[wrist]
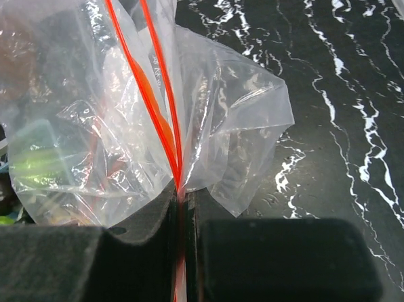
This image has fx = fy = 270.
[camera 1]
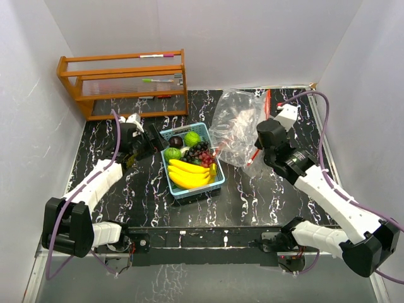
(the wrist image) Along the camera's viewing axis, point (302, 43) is 16.2 inches out.
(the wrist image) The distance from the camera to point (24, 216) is 15.2 inches.
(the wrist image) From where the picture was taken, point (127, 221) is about 3.2 inches away.
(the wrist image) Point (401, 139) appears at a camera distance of 13.8 inches.
